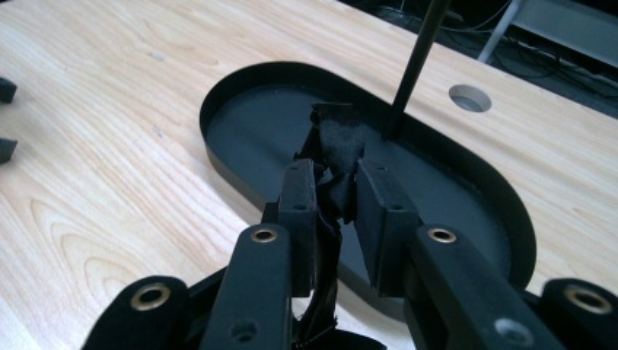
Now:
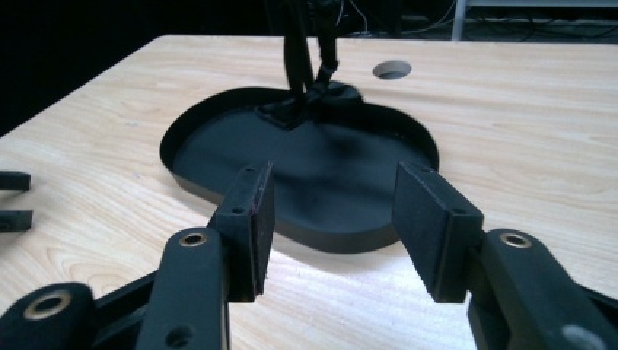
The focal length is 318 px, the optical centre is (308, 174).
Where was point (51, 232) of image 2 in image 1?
[38, 177]
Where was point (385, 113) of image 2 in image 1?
[473, 161]
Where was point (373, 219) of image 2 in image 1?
hidden
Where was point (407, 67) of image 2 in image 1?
[485, 100]
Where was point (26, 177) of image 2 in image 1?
[12, 87]
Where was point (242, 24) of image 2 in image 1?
out of view
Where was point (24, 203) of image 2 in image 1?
[3, 122]
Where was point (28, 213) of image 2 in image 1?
[12, 143]
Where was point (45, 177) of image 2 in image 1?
[35, 92]
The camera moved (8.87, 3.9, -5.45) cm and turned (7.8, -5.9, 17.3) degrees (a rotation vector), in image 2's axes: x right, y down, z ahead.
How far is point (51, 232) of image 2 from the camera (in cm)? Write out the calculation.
Same point in image 1: (38, 177)
Lens distortion: small
Corrected for the turn = (38, 177) rotated by (-7.8, 5.9, -17.3) degrees = (102, 290)
Shift in y = 290 - 232 = 58 px
Pixels from centre = 290 - 174 = 116 px
Depth = (focal length · move down - pixels from centre · move ahead) / shift = (318 · 3.9 - 116 · (-5.45)) / 58 = (1240.2 - (-632.2)) / 58 = 1872.4 / 58 = 32.3 cm
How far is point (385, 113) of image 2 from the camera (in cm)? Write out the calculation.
Same point in image 1: (473, 161)
Lens distortion: small
Corrected for the turn = (473, 161) rotated by (-7.8, 5.9, -17.3) degrees = (510, 148)
Shift in x = 510 - 385 = 125 px
Pixels from centre = 510 - 308 = 202 px
Depth = (focal length · move right - pixels from centre · move ahead) / shift = (318 · 8.87 - 202 · (-5.45)) / 125 = (2820.66 - (-1100.9)) / 125 = 3921.56 / 125 = 31.4 cm
